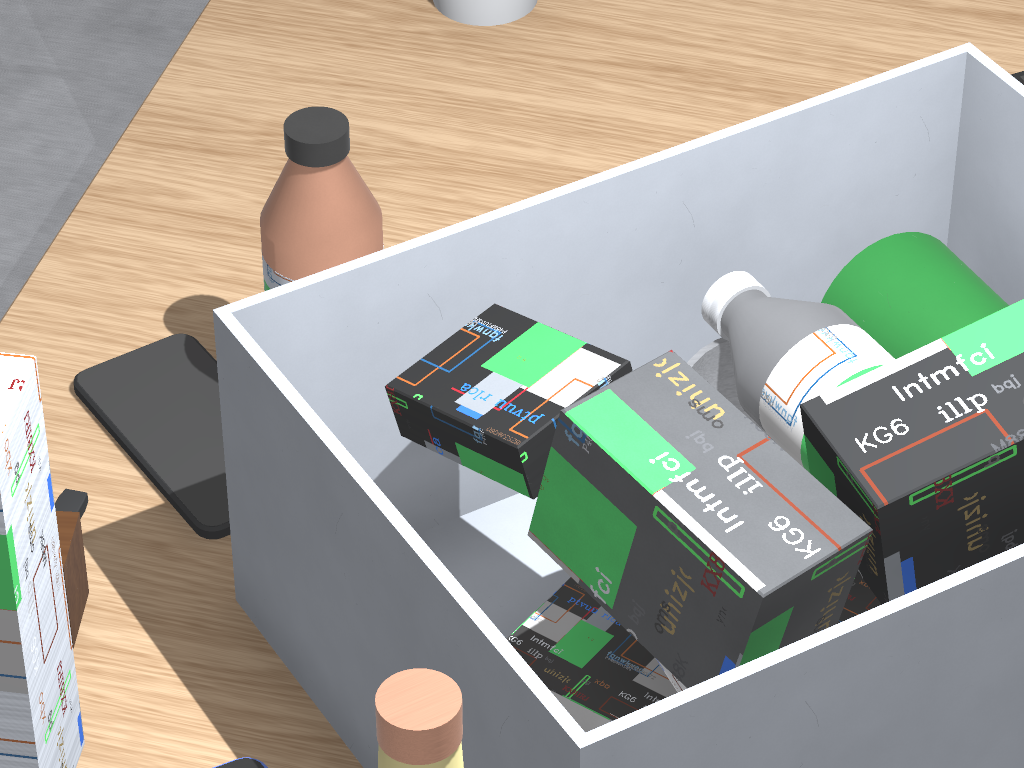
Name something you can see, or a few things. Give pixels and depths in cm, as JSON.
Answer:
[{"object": "phone", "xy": [167, 423], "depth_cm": 156.8}]

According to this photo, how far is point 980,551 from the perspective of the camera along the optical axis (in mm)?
1299

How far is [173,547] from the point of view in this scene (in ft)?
4.959

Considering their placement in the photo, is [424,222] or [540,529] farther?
[424,222]

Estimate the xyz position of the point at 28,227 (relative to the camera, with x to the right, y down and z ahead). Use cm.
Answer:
(-40.9, -13.2, 273.1)

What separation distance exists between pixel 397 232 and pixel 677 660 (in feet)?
1.558

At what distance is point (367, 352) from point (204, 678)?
16.4 centimetres

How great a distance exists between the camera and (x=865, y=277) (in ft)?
4.994

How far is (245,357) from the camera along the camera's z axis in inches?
53.49

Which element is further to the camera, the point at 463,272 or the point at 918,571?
the point at 463,272

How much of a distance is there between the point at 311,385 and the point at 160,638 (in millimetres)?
141

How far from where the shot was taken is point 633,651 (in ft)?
4.616

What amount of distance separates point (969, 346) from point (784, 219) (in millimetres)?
242

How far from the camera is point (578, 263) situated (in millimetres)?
1468

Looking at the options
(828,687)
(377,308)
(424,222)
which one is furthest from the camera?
(424,222)

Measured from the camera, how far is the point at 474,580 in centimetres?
148.9

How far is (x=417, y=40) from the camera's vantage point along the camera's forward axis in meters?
1.840

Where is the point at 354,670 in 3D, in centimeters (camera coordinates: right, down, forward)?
(-6.7, 12.2, 136.9)
